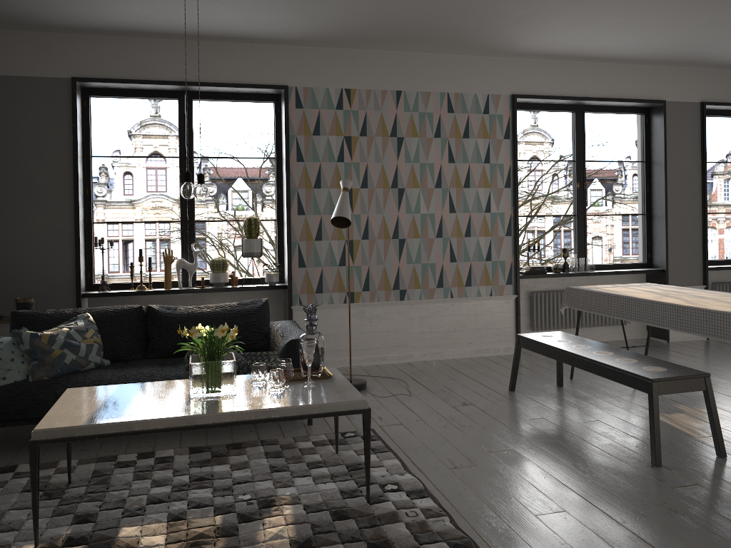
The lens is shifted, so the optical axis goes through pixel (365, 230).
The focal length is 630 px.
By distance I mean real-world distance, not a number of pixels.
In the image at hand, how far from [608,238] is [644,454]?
41407 mm

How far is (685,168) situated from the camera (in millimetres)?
6934

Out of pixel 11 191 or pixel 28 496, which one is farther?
pixel 11 191

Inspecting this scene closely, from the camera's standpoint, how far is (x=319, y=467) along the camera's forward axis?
3441 millimetres

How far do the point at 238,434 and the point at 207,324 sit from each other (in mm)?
848

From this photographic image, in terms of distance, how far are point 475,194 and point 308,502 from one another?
393 cm

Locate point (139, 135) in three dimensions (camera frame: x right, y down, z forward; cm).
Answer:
(-1241, -522, 3470)

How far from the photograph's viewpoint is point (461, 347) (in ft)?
20.5

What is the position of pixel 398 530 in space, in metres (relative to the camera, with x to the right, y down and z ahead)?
(0.14, 1.27, 2.68)

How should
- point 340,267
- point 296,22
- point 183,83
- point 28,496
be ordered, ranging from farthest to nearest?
point 340,267 → point 183,83 → point 296,22 → point 28,496

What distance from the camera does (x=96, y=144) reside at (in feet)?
112

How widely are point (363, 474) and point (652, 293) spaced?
2.65 meters

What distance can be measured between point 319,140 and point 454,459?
3292 mm

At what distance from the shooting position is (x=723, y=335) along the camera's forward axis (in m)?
3.70

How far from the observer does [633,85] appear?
22.2ft

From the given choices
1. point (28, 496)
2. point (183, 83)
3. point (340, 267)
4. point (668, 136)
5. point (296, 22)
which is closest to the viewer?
point (28, 496)

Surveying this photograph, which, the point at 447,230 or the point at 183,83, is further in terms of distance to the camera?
the point at 447,230

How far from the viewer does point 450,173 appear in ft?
20.4

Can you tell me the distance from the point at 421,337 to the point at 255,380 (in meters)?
3.01

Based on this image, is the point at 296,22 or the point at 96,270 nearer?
the point at 296,22

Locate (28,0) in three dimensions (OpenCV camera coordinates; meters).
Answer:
(-2.43, -1.67, 4.56)

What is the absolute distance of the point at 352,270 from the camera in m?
5.98

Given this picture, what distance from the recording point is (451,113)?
6.23 meters
